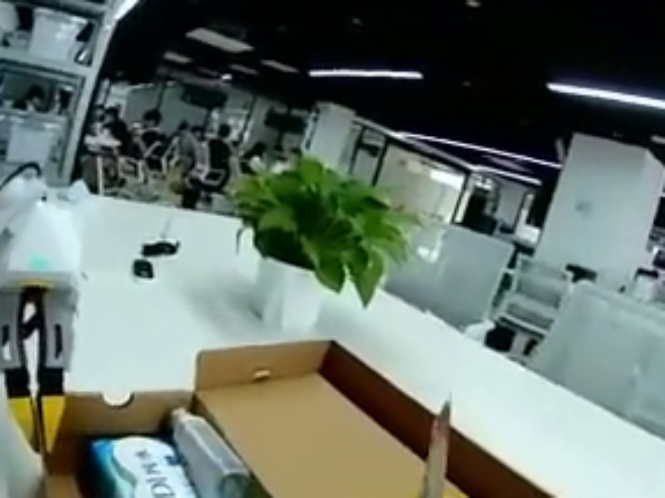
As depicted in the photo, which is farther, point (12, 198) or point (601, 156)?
point (601, 156)

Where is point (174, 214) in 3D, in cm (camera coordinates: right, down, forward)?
(-61.9, -14.0, 183.8)

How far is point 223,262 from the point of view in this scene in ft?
4.36

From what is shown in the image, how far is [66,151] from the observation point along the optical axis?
2.08 meters

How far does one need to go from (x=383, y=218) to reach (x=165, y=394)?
1.904 ft

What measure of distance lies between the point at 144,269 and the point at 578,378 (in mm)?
1041

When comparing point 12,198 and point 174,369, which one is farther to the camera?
point 174,369

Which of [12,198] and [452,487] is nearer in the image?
[12,198]

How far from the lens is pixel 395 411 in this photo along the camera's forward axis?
430 mm

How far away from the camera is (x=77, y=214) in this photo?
4.476 feet

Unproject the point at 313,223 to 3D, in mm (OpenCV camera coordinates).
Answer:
(-33, -46, 878)

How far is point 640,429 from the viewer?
839 mm

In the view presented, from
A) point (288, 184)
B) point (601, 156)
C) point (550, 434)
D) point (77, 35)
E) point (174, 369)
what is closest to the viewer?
point (174, 369)

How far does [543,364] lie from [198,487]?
1022 millimetres

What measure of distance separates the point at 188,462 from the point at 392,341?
73.6cm

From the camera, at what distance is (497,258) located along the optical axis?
6.523ft

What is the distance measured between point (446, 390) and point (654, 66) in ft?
10.40

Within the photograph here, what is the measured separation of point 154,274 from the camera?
101.5cm

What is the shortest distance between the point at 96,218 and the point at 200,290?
61.5 centimetres

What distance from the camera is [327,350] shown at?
0.52 metres

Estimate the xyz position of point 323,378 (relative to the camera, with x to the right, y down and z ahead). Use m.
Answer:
(-0.011, 0.137, 0.504)

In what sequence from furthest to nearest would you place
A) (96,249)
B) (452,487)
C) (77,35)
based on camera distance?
1. (77,35)
2. (96,249)
3. (452,487)

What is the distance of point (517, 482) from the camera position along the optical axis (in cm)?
32.3
